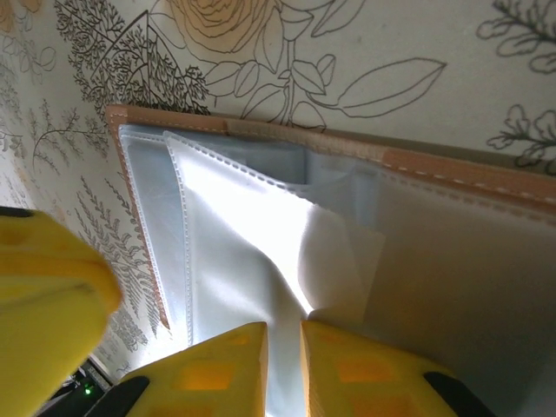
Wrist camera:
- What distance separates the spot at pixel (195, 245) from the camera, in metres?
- It's 0.101 metres away.
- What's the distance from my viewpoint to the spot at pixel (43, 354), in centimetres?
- Somewhere near 6.8 centimetres.
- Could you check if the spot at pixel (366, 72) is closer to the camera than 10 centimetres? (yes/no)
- Yes.
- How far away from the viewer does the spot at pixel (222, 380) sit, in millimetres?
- The camera is 66 millimetres from the spot at pixel (222, 380).
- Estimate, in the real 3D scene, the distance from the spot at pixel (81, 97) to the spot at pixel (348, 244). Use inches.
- 5.2 inches
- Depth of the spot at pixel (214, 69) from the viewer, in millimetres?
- The camera is 86 millimetres from the spot at pixel (214, 69).
